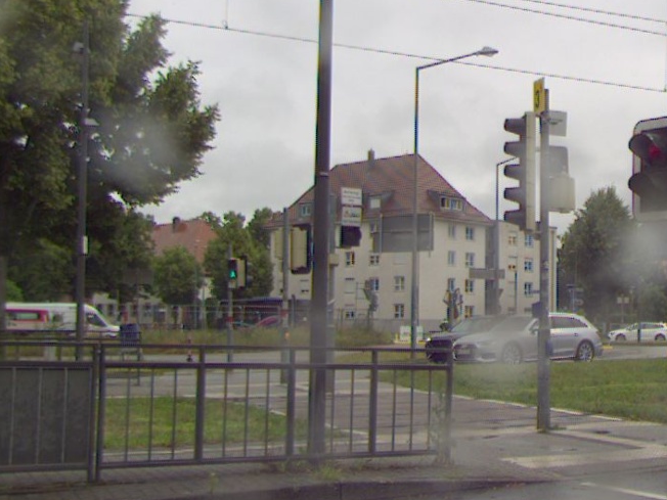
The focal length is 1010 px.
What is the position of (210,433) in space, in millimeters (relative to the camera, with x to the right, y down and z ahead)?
(-1258, 1870, 11038)

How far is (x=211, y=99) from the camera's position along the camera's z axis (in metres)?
30.2

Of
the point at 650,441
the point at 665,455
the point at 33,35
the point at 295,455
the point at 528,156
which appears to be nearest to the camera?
the point at 295,455

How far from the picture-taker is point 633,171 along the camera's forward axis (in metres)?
9.61

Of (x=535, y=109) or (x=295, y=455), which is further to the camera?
(x=535, y=109)

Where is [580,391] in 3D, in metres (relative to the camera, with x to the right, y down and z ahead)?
(3.98, 2.18, 15.74)

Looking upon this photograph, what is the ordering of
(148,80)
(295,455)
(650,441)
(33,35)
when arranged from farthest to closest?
(148,80) → (33,35) → (650,441) → (295,455)

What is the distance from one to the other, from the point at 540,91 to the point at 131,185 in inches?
804

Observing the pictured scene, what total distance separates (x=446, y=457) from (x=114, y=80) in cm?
2441

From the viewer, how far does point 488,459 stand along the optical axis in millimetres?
8603

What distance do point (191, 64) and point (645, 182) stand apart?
24.0m

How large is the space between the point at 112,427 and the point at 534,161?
5603mm

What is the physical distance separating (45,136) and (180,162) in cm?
420

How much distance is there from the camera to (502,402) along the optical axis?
1432cm

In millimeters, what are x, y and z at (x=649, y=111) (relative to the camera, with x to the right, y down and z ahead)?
(3111, -1324, 9631)

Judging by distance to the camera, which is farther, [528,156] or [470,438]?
[528,156]

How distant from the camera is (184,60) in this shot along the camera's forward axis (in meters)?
32.1

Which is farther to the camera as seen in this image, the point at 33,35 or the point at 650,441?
the point at 33,35

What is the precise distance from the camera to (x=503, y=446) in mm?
9285

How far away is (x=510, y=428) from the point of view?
11008mm

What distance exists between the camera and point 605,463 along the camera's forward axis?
8.52 m

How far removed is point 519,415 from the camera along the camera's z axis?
12.3m

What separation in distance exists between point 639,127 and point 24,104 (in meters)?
20.2
